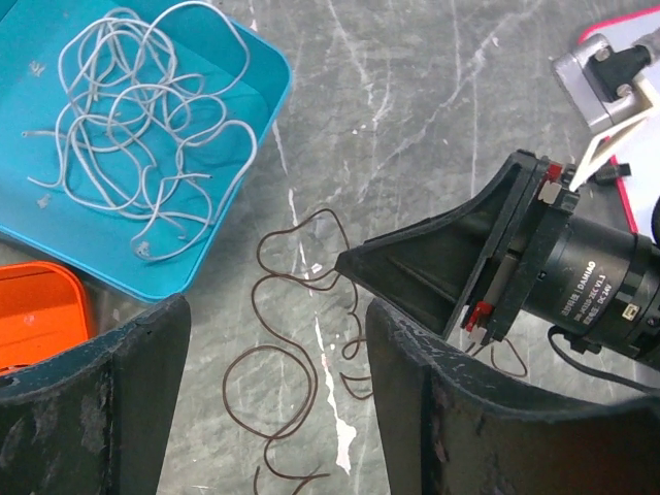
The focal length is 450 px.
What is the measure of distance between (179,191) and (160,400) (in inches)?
8.46

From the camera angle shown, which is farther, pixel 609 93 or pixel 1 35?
pixel 1 35

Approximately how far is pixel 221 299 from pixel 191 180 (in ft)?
0.281

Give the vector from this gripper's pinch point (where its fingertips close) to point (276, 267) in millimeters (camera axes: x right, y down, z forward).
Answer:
(-22, -4, 178)

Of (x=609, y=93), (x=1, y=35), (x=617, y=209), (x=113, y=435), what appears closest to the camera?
(x=113, y=435)

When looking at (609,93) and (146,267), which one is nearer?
(609,93)

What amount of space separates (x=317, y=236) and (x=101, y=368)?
268mm

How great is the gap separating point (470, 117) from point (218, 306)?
0.298 metres

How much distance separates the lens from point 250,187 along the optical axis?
0.328m

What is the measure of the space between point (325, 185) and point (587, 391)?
1.041ft

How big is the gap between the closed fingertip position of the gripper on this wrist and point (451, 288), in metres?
0.123

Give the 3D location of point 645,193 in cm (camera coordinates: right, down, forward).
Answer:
(31.0, -5.3, 46.1)

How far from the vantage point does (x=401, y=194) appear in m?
0.385

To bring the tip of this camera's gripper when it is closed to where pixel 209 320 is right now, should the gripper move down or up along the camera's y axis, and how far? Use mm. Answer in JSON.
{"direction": "down", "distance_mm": 31}

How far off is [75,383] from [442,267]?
0.198m

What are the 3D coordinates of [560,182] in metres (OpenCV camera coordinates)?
(0.101, -0.029, 0.203)

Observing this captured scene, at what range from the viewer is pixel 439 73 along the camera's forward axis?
429mm

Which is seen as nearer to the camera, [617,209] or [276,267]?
[276,267]

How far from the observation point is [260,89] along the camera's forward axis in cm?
33.2

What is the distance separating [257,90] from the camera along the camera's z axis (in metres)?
0.336

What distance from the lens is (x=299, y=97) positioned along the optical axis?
0.360m

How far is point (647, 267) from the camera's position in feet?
0.698

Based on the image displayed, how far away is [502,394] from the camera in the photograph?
0.072 m

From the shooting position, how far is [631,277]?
0.212 metres

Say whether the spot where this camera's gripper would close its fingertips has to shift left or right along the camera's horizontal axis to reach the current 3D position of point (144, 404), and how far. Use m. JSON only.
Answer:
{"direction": "left", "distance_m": 0.025}

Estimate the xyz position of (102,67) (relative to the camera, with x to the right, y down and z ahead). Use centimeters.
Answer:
(-15.7, -12.4, 29.3)

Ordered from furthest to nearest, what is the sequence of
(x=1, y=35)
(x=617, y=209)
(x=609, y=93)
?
1. (x=617, y=209)
2. (x=1, y=35)
3. (x=609, y=93)
